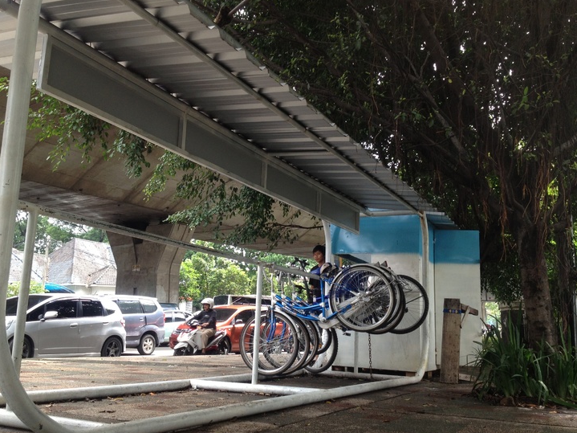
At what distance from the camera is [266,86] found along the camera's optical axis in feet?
17.0

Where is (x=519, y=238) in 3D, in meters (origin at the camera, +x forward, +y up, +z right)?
(9.27, -0.32, 3.41)

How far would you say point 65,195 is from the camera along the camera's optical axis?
21.0 m

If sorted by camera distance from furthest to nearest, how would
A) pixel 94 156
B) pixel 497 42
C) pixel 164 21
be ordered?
pixel 94 156 > pixel 497 42 > pixel 164 21

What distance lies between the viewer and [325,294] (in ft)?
26.7

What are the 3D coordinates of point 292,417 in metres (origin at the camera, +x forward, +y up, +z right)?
(5.44, -1.76, 0.03)

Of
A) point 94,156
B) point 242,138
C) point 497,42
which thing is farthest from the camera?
point 94,156

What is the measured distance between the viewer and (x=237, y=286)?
49.1 metres

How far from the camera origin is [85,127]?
401 inches

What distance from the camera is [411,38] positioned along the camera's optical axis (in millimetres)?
8686

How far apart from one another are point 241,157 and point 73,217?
9.01ft

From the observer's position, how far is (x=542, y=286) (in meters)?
9.05

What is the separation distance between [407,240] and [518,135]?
2.33 meters

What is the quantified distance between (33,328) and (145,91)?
10.1 m

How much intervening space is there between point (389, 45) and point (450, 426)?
17.5 ft

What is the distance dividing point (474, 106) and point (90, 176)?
13876 mm

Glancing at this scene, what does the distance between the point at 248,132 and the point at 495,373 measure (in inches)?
156

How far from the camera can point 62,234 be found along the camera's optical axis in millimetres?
70360

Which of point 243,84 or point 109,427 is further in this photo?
point 243,84

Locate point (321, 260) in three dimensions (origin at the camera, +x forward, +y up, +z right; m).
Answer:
(9.45, -0.67, 0.50)

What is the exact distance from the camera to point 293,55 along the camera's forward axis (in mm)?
9804

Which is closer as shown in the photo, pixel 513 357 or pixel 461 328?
pixel 513 357

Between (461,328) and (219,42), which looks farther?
(461,328)
